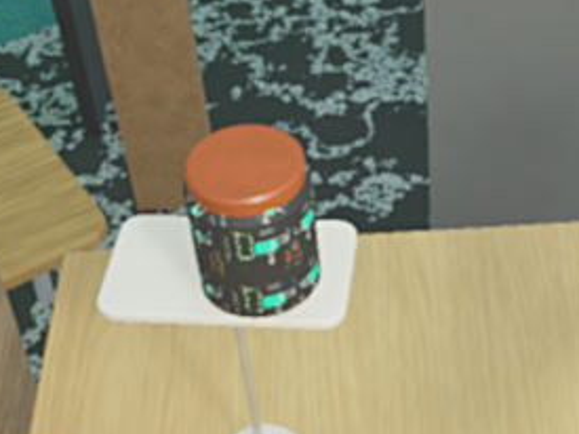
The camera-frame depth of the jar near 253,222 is 36.1 in.
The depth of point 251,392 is 44.0 in.
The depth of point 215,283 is 38.0 in.
